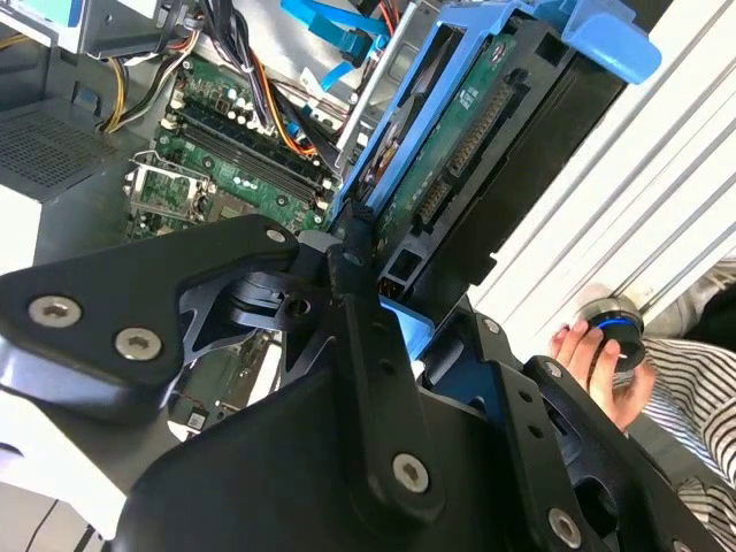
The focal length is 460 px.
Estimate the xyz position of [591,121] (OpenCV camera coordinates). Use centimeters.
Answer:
(5.3, -3.6, 10.6)

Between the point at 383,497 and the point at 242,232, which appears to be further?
the point at 242,232

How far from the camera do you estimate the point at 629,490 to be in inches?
3.59

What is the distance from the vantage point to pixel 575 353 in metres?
0.472

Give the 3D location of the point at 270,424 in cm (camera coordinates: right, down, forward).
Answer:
(-1.5, 2.4, 7.1)

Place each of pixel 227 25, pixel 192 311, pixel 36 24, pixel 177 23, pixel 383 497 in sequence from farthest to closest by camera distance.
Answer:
pixel 177 23 > pixel 227 25 > pixel 36 24 > pixel 192 311 > pixel 383 497

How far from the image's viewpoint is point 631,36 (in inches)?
3.75

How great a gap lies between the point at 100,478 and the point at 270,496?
2.3 cm

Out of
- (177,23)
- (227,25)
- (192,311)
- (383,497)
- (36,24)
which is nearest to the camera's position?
(383,497)

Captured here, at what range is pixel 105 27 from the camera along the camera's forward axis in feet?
0.845

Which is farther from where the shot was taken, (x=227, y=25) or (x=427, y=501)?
(x=227, y=25)

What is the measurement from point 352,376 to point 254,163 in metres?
0.366

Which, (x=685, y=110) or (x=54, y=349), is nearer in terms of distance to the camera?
(x=54, y=349)

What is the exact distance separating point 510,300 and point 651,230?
0.152m

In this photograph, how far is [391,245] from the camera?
131 millimetres

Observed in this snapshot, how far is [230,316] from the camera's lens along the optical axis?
108 millimetres

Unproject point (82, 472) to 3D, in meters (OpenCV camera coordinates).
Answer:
(-0.040, 0.028, 0.063)

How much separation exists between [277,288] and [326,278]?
1.3 cm

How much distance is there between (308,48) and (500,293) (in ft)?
1.011

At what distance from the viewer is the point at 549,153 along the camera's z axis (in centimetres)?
11.0

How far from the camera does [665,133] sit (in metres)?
0.395

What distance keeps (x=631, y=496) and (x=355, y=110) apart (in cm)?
23.0

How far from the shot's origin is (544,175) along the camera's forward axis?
113 millimetres
